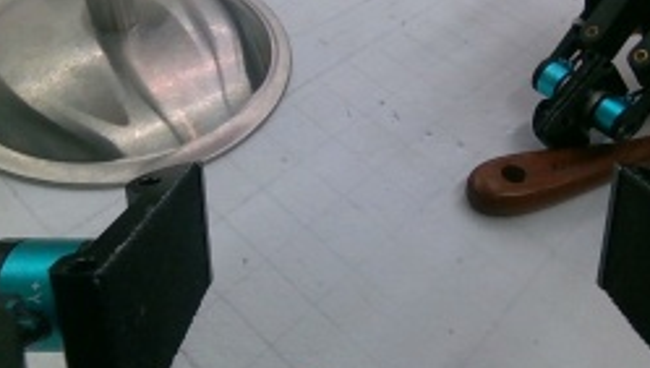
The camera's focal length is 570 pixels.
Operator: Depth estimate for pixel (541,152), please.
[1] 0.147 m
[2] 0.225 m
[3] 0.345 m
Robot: [2] 0.225 m
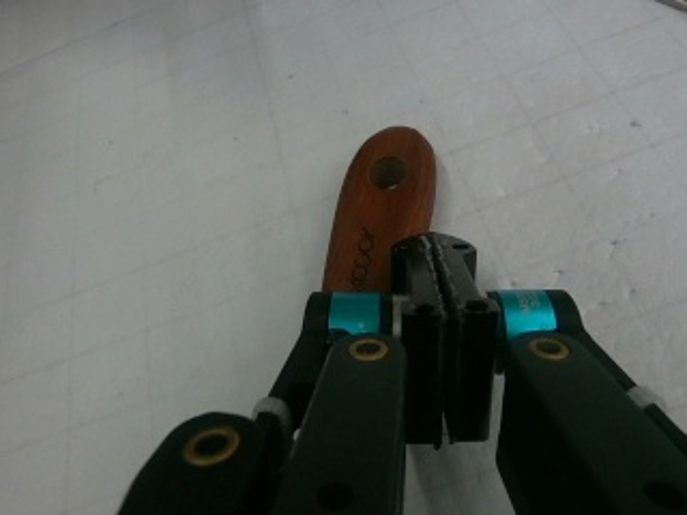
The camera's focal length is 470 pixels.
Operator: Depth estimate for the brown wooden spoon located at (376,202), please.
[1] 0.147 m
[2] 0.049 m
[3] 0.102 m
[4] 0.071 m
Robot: [3] 0.102 m
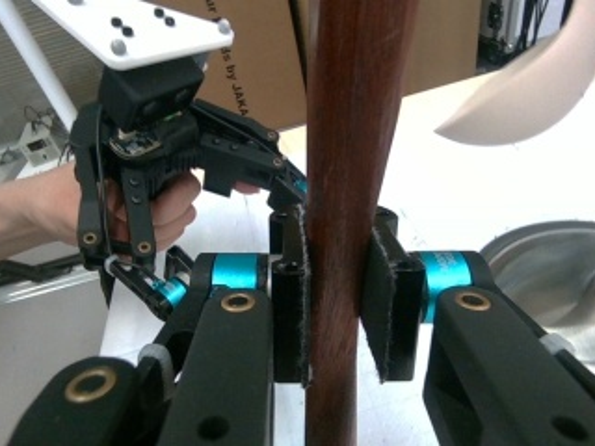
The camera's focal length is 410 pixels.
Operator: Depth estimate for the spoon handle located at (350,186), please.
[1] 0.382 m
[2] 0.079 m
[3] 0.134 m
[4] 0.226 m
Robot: [2] 0.079 m
